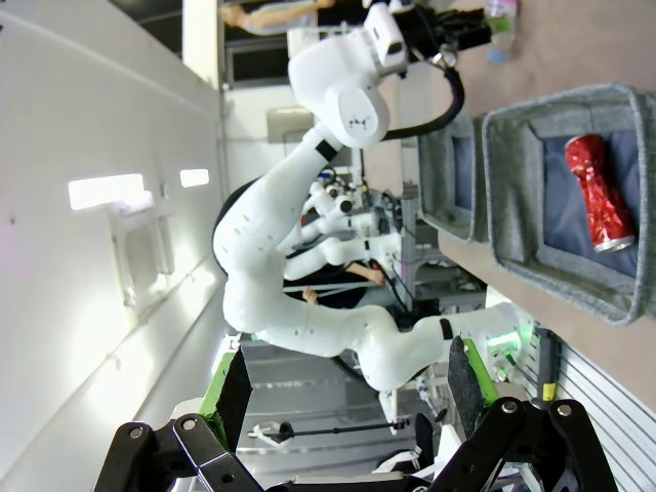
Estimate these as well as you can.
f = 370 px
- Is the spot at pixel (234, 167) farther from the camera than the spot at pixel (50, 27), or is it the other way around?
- the spot at pixel (234, 167)
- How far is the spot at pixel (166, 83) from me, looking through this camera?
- 3.60 metres
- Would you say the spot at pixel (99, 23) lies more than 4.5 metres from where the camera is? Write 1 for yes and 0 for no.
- 0
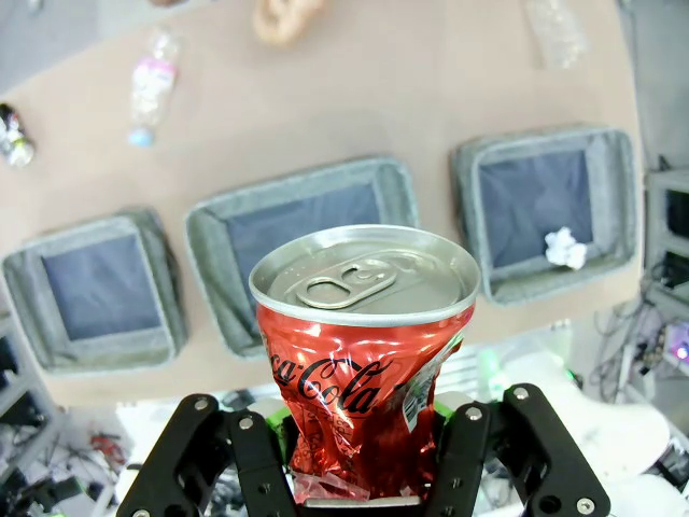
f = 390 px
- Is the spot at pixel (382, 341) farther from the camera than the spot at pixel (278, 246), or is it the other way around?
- the spot at pixel (278, 246)
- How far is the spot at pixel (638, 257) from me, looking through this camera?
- 0.60 metres
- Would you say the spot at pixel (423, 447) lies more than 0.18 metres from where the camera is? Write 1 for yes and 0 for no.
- 0
